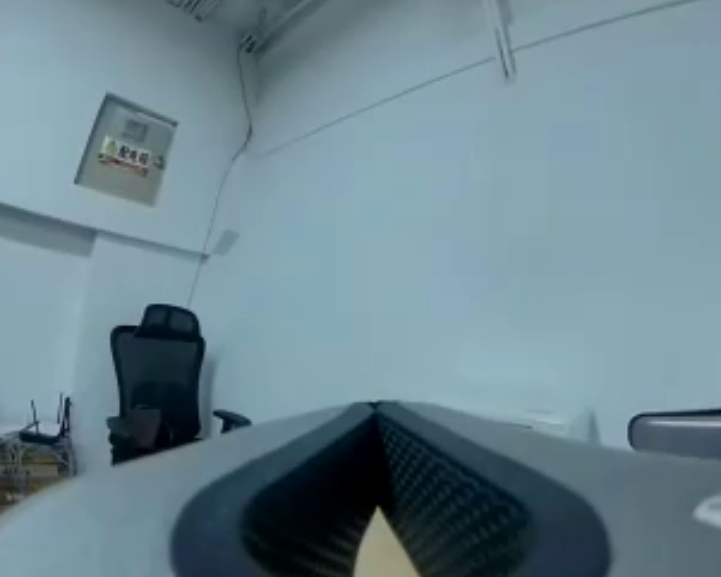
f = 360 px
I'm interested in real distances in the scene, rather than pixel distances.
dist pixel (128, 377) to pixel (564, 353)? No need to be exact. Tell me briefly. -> Pixel (128, 377) and pixel (564, 353) sit about 6 ft from each other.
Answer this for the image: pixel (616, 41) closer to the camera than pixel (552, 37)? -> yep
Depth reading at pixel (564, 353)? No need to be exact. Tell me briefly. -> From the lens, pixel (564, 353) is about 3 ft away.
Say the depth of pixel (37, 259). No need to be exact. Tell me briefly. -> Looking through the camera, pixel (37, 259) is about 5 ft away.
